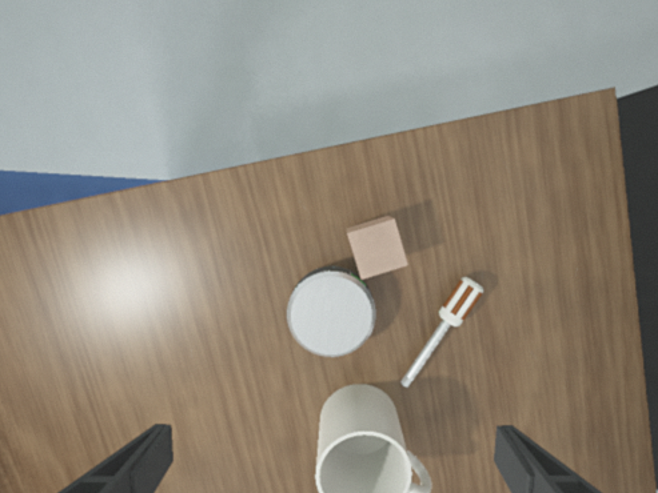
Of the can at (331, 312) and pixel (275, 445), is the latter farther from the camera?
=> yes
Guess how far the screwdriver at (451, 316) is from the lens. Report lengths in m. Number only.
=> 0.37
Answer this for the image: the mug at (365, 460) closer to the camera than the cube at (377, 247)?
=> no
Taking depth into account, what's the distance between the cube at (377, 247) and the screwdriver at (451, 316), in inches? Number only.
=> 4
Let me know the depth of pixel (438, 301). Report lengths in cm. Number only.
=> 40
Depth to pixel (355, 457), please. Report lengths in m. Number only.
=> 0.42
